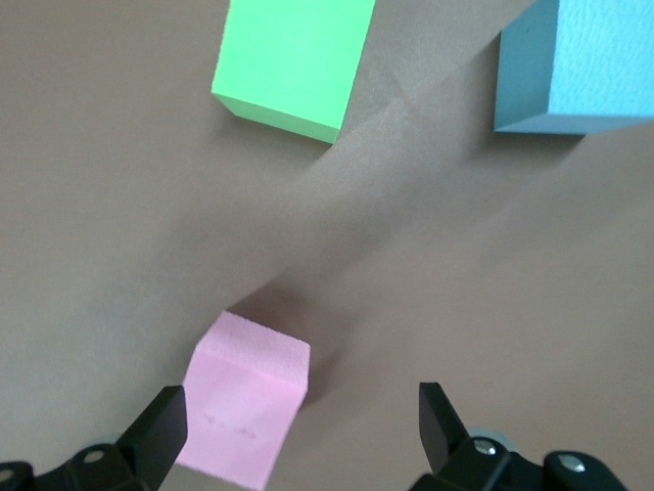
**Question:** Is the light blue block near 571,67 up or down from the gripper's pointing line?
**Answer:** Up

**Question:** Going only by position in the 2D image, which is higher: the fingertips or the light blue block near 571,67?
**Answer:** The light blue block near 571,67

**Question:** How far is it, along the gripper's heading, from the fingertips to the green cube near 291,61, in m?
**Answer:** 0.026 m

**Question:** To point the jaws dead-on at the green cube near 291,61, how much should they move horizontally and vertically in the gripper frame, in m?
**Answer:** 0.005 m to the left, 0.139 m up

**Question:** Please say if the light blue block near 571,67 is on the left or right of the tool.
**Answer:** Right

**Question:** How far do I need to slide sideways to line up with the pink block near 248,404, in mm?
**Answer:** 30 mm to the left

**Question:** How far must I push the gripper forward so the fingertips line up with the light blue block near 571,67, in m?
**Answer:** 0.031 m

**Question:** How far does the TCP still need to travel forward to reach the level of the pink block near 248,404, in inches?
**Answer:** 1.3 in

